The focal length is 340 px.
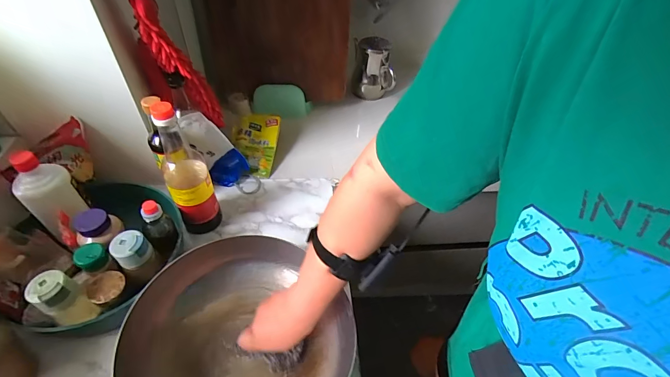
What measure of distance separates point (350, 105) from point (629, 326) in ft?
3.127

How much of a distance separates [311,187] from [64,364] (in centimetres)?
53.6

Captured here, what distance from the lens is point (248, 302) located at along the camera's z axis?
59.0 centimetres

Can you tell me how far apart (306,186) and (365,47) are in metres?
0.475

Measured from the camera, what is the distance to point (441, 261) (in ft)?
3.950

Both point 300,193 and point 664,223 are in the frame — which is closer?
point 664,223

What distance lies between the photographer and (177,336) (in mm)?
530

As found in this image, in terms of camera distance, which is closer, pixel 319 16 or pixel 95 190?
pixel 95 190

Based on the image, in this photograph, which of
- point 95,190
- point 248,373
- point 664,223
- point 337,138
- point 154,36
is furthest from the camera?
point 337,138

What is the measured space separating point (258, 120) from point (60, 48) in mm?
410

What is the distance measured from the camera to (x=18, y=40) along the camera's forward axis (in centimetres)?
62.5

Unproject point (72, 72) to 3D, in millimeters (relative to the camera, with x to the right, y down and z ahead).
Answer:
(-545, -240, 701)

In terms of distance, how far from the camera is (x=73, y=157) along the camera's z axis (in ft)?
2.171

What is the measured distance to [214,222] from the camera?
703 millimetres

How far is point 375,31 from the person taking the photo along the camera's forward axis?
1.139 metres

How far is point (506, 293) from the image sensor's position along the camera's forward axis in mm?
227

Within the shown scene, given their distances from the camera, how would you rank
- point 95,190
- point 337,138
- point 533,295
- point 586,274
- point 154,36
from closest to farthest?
1. point 586,274
2. point 533,295
3. point 154,36
4. point 95,190
5. point 337,138

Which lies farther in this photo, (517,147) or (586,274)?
(517,147)

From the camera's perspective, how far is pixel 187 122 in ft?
2.268

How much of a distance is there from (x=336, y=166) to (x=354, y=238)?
2.086ft

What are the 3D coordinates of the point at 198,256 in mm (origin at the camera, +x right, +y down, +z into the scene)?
(-221, 110, 545)

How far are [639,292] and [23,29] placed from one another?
35.15 inches

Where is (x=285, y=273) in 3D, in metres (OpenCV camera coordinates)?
(-0.088, 0.152, 0.603)
